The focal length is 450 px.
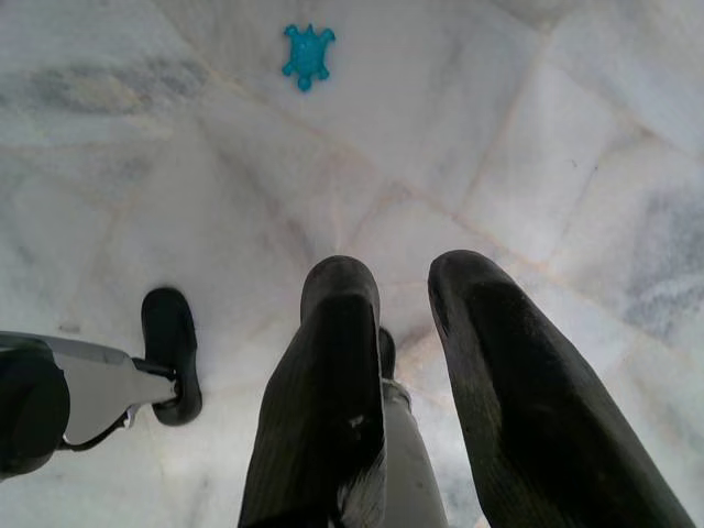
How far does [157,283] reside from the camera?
63.5cm

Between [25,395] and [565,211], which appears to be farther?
[565,211]

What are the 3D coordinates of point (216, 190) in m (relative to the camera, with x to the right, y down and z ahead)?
(-0.197, -0.098, 0.632)

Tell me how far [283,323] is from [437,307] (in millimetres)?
557

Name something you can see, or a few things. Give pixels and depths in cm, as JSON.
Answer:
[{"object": "floor", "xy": [527, 122], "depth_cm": 62.7}]

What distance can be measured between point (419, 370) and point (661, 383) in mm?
354

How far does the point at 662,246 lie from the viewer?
635 millimetres

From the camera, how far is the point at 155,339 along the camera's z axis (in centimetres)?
60.4

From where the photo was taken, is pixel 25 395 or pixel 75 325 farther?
pixel 75 325

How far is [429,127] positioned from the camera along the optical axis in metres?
0.628

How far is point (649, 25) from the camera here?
24.74 inches

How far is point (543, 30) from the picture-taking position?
0.629 m

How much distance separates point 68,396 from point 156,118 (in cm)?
42.9

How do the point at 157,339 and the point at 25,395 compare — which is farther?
the point at 157,339

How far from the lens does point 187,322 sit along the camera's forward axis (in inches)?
24.41

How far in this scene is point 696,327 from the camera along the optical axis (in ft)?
2.088

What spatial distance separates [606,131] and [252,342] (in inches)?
23.19

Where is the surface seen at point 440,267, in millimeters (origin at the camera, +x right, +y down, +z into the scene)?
(19, 2, 97)
